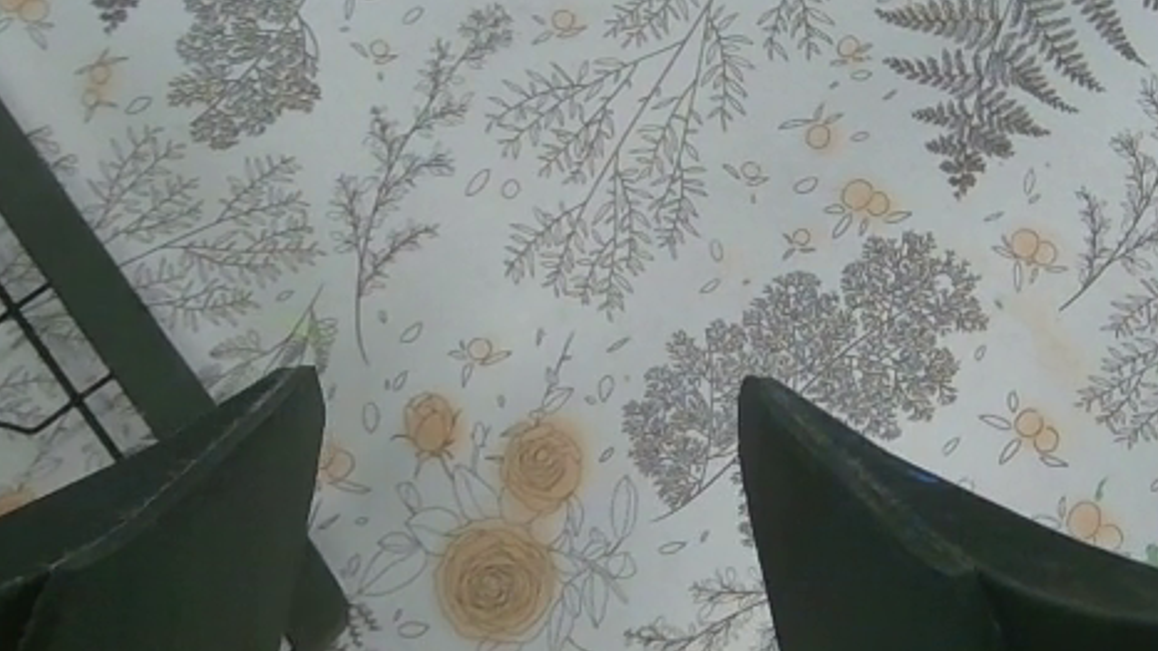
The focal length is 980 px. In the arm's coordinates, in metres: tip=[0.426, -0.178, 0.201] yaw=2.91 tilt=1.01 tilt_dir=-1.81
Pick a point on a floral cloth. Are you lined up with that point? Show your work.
Floral cloth: pixel (545, 55)
Spot straight below the gripper: (525, 403)
Offset right in the image ~ 0.007 m
Offset up in the image ~ 0.119 m
Image right, in the arm's axes = (cos(yaw), sin(yaw)) = (cos(2.91), sin(2.91)) = (-0.973, 0.230)
Image up, in the arm's axes = (-sin(yaw), cos(yaw)) = (-0.230, -0.973)
Move = offset right * image right + offset up * image up = 0.007 * (-0.973, 0.230) + 0.119 * (-0.230, -0.973) = (-0.034, -0.114) m
New position = tip + move = (0.426, -0.178) + (-0.034, -0.114) = (0.392, -0.292) m
Length of the move = sqrt((-0.034)**2 + (-0.114)**2) = 0.119 m
Lined up (within 0.02 m)? 0.119 >= 0.02, so no
